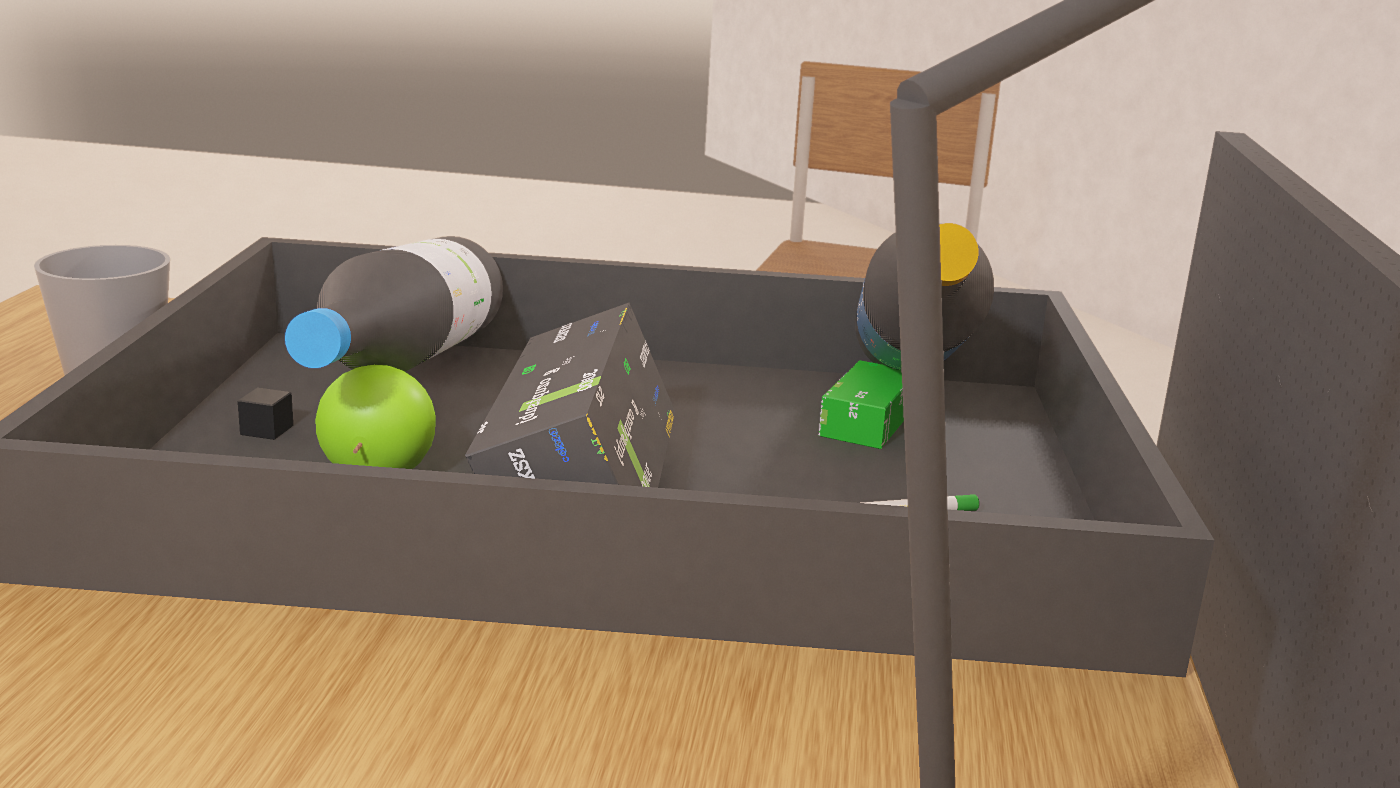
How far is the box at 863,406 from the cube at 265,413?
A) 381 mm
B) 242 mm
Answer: A
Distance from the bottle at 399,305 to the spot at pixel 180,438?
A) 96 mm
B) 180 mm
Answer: B
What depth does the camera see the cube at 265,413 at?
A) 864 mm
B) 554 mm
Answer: A
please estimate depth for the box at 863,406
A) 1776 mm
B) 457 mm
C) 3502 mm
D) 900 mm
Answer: D
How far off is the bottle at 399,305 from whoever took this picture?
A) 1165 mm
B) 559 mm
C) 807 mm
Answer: C
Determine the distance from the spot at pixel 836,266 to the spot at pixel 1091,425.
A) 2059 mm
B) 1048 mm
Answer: A
